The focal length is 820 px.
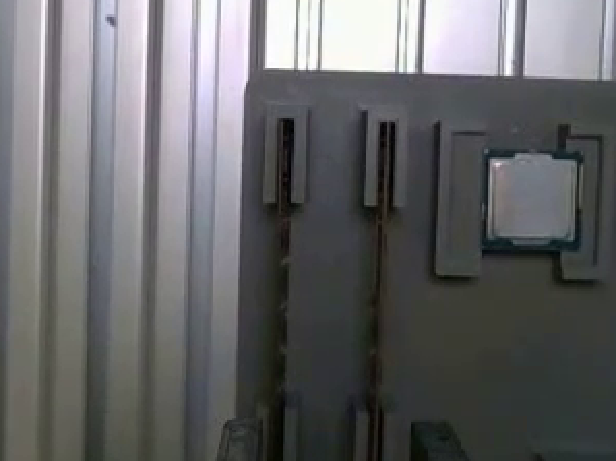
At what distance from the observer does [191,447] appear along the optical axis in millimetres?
326

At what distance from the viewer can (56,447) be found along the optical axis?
0.326 m

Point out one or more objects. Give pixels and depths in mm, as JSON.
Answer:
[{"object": "grey plastic holder", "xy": [526, 369], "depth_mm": 318}]

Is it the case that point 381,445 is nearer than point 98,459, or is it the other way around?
point 381,445

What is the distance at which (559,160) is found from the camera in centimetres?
30.0

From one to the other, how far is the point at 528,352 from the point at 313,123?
0.120 meters

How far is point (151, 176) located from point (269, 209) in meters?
0.048

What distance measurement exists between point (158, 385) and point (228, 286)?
0.049 m

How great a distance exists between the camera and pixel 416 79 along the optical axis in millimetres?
308

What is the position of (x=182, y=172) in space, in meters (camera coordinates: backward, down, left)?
(-0.317, -0.023, 0.049)

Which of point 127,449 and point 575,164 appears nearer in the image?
point 575,164

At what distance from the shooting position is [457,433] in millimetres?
320

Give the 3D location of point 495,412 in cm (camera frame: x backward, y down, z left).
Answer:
(-31.9, 7.0, -7.2)

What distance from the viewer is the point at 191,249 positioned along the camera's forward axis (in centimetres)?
32.0

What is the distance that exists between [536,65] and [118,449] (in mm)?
222

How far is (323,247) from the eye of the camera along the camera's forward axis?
31.3cm

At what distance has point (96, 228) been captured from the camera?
319 mm
